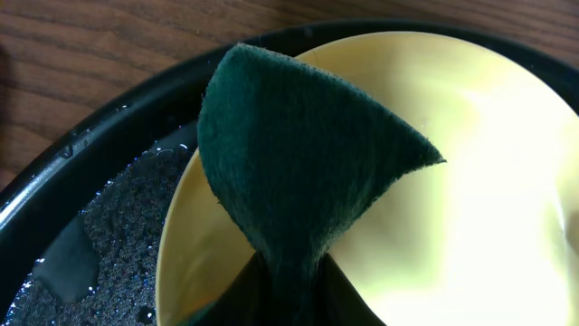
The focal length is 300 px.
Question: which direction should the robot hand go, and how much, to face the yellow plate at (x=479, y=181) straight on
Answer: 3.4in right and 0.3in up

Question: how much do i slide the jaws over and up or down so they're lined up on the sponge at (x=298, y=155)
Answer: 0.1in right and 1.6in up

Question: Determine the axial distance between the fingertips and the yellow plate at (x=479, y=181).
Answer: 1.7in

